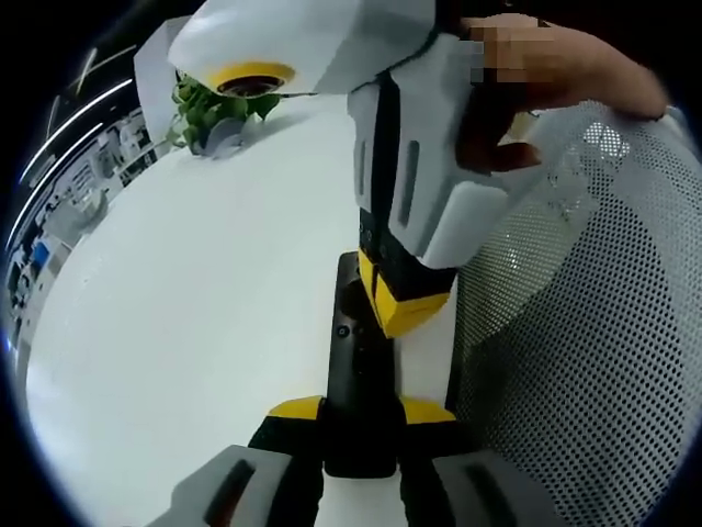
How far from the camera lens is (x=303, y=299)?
0.561 ft

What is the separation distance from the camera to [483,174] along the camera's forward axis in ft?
0.150

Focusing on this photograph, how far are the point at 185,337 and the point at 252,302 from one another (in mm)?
70

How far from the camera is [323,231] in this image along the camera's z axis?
0.714 feet

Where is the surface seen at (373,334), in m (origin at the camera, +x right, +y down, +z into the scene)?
(0.006, 0.028, 0.124)

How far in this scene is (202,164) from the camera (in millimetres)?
398

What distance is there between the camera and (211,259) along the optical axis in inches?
7.85

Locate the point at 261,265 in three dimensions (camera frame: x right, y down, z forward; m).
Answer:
(-0.091, -0.015, 0.193)

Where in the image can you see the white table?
(187, 318)

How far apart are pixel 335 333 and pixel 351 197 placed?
17.9 cm

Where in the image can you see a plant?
(214, 104)

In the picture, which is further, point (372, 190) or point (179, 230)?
point (179, 230)

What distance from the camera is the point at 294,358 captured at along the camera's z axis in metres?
0.142

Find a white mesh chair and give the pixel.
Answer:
(581,329)

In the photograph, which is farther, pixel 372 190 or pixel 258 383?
pixel 258 383

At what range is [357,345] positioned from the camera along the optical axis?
0.397 feet

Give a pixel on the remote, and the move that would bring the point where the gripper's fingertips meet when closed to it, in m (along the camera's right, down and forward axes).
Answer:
(353, 373), offset (-0.002, -0.003, -0.012)

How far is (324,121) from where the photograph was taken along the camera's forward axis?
511mm

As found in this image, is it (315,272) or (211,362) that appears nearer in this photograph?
(211,362)

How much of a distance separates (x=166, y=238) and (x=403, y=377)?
0.334 metres

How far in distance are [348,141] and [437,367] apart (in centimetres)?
41.6
